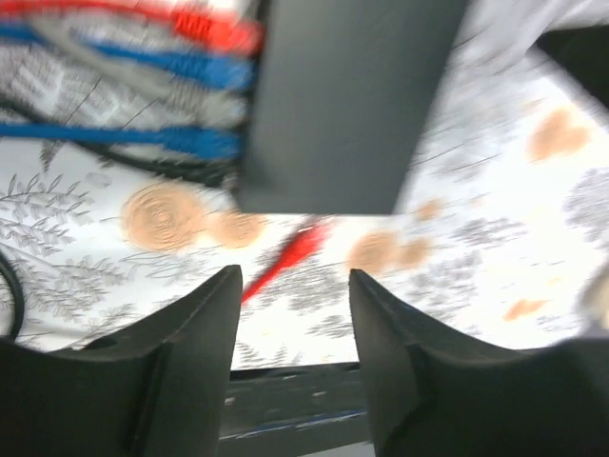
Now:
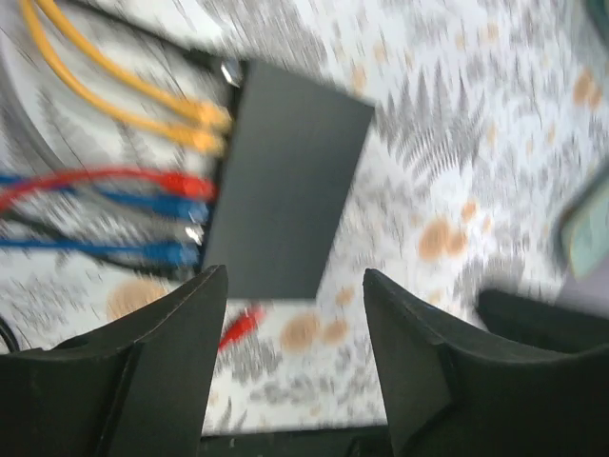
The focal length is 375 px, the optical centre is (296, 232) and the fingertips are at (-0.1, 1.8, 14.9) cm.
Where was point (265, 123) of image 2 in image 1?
out of view
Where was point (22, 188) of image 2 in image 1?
out of view
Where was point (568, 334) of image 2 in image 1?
out of view
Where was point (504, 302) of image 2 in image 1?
out of view
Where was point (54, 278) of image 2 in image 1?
[44, 182]
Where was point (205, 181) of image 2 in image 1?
[240, 22]
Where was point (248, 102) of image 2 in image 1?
out of view
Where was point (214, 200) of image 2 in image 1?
[258, 54]
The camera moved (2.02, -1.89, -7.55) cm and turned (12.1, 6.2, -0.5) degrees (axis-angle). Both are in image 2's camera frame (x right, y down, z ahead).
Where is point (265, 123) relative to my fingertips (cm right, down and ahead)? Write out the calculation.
Same point in image 1: out of view, so can't triangulate
Depth by eye ≈ 22.6 cm
Right of the camera = (x - centre x) × depth / focal length = (265 - 296) × 22.6 / 375 = -1.9 cm
Down from the camera = (y - centre y) × depth / focal length = (123 - 232) × 22.6 / 375 = -6.6 cm
From the fingertips = (right, down, depth) - fingertips = (-1.9, -6.6, 22.6) - (-0.1, 1.8, 14.9) = (-1.8, -8.4, 7.7) cm
Between the fingers? no
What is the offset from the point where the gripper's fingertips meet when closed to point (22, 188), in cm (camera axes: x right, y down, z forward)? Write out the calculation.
Same point in image 1: out of view, so can't triangulate
Depth by eye ≈ 19.6 cm
Right of the camera ≈ -14.6 cm
Down from the camera ≈ -2.3 cm
From the fingertips = (right, down, depth) - fingertips = (-14.6, -2.3, 19.6) - (-0.1, 1.8, 14.9) = (-14.5, -4.1, 4.7) cm
Between the fingers? no
